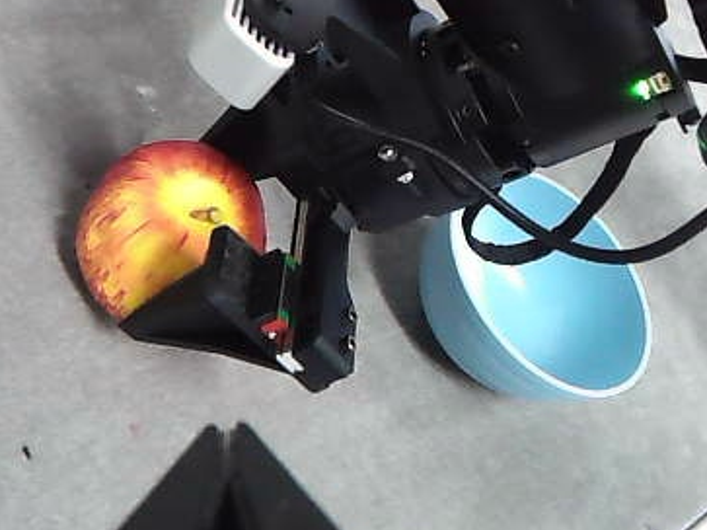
The horizontal offset in the image from the tool tip to the apple at pixel (166, 232) is 2.4 centimeters left.
The axial distance from the jaws to the apple at pixel (166, 232) is 20.3 centimeters.
